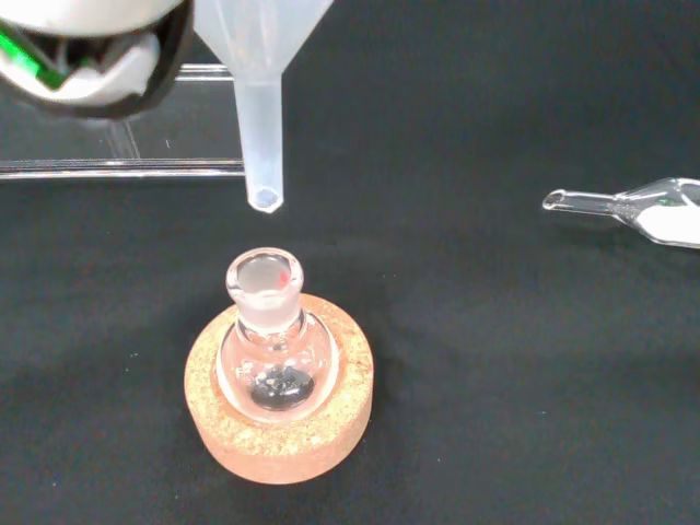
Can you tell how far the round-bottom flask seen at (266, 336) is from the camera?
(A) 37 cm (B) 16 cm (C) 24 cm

C

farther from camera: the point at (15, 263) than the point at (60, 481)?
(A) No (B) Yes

B

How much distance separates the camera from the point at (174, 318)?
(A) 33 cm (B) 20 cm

A

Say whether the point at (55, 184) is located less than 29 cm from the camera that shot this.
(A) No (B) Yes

A

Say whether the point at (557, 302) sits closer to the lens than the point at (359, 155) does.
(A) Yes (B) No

A

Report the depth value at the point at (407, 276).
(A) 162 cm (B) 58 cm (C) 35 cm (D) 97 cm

C

